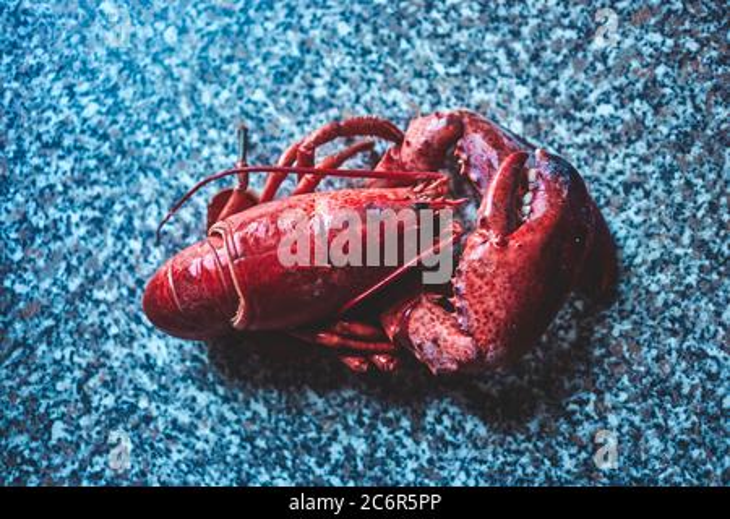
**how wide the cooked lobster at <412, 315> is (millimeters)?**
124 millimeters

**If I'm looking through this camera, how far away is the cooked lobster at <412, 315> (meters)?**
0.660 meters

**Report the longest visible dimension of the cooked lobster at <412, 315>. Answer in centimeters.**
23.0 centimeters

